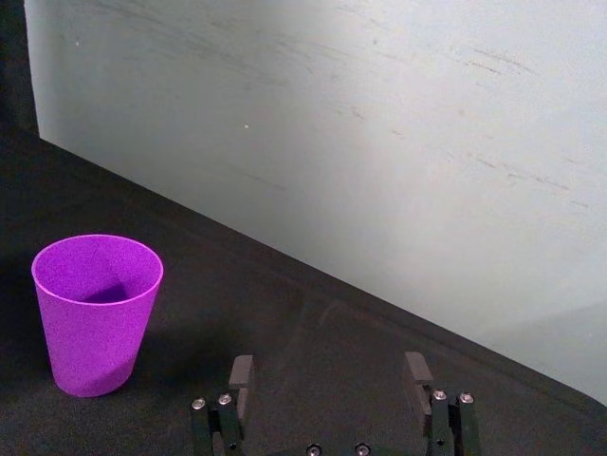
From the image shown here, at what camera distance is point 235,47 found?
669 millimetres

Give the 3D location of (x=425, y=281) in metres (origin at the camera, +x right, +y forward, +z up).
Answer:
(0.236, 0.717, -0.102)

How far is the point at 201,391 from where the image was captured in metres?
0.258

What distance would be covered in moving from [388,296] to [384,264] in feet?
0.241

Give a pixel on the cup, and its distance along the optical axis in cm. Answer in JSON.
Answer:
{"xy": [98, 313], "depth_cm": 17.7}

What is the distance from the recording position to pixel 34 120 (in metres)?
0.773

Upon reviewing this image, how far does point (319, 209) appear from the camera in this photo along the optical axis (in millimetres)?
730

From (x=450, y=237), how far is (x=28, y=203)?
619 mm

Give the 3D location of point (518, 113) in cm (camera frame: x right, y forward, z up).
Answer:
(33.0, 56.8, 17.7)

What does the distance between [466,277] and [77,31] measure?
91.6 centimetres

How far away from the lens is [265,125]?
70.3cm

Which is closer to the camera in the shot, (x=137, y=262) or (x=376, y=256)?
(x=137, y=262)

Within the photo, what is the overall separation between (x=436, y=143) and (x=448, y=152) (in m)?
0.024

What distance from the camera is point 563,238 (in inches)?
24.04

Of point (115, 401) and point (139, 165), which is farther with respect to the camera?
point (139, 165)

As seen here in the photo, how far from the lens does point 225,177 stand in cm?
76.9

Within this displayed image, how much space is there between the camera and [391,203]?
0.681 meters

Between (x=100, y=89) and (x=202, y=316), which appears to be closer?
(x=202, y=316)
